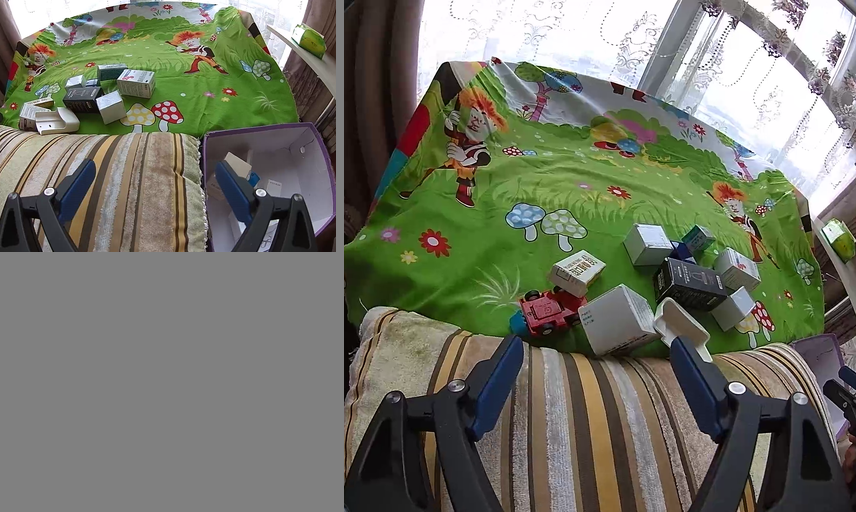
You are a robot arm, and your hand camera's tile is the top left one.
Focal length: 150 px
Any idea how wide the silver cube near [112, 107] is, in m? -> ~0.043 m.
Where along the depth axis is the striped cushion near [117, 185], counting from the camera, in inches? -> ~4.9 in.
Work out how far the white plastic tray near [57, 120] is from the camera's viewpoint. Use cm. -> ~25.8 cm.
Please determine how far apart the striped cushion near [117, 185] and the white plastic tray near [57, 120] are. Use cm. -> ~21.6 cm.
